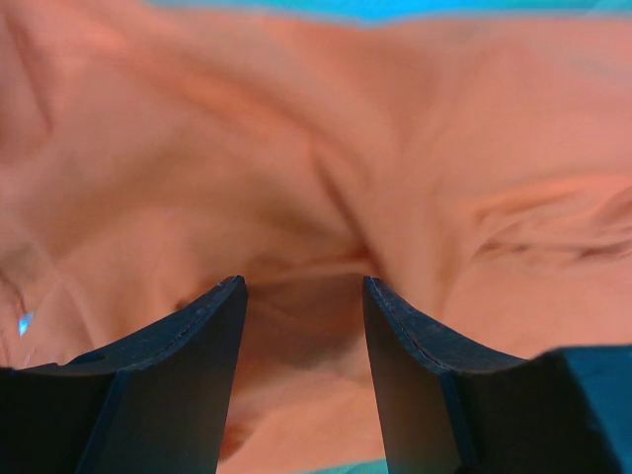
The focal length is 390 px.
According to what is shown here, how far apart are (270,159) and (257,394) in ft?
0.362

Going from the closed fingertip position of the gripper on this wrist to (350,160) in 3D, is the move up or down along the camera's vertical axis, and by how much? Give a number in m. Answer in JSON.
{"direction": "up", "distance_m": 0.049}

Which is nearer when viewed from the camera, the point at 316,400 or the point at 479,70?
the point at 479,70

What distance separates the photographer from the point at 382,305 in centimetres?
11.2

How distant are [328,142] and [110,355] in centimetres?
10.7

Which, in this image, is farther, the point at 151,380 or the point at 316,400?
the point at 316,400

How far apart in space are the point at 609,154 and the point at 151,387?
19.8 centimetres

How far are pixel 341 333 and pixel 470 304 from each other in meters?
0.065

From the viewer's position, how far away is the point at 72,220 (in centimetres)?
14.2

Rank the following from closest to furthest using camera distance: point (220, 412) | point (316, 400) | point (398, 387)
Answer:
point (398, 387), point (220, 412), point (316, 400)

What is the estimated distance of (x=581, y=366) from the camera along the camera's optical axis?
0.034 metres

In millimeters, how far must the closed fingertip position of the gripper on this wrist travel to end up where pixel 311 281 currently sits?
15

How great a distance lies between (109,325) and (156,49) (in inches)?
4.20

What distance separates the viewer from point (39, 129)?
0.136m

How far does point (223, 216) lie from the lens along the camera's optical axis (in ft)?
0.507

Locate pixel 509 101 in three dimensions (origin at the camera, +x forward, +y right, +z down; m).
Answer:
(0.155, 0.077, -0.057)

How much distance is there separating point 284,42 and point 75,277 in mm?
119

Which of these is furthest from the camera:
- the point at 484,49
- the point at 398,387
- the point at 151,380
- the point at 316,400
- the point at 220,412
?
the point at 316,400

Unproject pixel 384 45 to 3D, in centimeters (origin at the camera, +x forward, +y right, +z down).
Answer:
(14.4, 2.5, -7.4)

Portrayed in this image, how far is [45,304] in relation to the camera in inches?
6.02

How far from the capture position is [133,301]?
0.156 m

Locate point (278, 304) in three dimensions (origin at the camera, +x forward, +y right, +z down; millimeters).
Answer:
(167, -17, 27)

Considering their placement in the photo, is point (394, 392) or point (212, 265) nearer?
point (394, 392)

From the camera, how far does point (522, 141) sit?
0.519 feet

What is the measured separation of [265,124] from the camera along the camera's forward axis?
5.79 inches

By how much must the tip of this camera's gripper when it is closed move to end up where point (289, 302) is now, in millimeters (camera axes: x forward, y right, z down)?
(17, -7, 10)

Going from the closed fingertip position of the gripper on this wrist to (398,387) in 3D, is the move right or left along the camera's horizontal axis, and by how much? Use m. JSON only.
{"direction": "right", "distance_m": 0.025}
